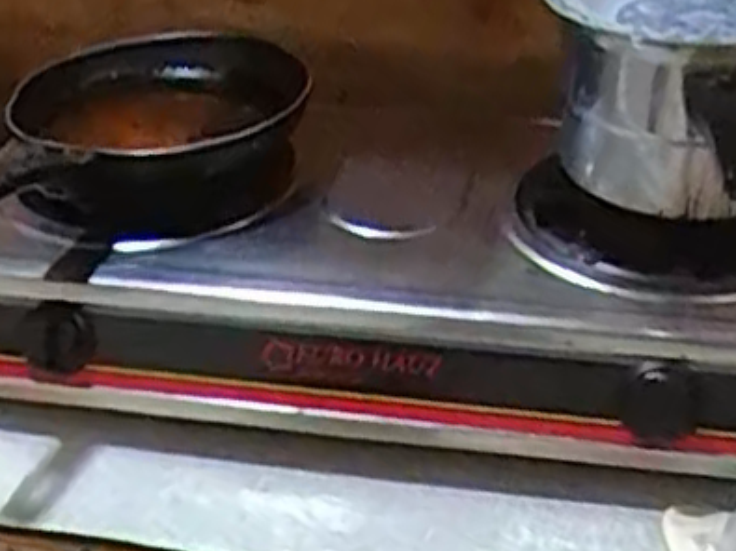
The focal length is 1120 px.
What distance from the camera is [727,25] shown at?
813mm

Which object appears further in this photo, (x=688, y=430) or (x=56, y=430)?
(x=56, y=430)

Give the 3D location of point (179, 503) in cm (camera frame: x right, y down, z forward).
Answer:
(-12.9, 15.6, 76.7)

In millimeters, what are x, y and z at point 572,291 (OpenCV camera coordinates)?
(142, 11, 773)

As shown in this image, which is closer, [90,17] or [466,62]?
[466,62]

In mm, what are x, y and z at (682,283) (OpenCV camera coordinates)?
(221, 6, 783)

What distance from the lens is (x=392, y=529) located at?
0.729 meters

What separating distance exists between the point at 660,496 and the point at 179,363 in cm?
33.9

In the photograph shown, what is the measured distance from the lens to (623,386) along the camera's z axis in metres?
0.728

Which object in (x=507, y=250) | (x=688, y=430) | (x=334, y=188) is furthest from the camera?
(x=334, y=188)

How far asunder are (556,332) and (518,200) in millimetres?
167

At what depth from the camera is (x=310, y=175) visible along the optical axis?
103.2 centimetres

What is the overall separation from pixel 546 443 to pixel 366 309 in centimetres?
15.2

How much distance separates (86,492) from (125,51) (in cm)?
43.3

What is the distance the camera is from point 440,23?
3.443ft

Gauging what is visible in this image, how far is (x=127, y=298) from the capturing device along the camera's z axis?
31.26 inches

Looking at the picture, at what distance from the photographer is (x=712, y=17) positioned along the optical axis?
81.8 cm

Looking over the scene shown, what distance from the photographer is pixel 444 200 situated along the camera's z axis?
36.19 inches

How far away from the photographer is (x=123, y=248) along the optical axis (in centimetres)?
83.6

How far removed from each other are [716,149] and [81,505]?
475 millimetres

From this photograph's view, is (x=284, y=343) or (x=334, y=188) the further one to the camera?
(x=334, y=188)

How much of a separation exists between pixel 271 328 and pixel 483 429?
0.531ft

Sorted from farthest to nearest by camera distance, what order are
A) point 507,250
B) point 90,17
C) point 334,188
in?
point 90,17
point 334,188
point 507,250
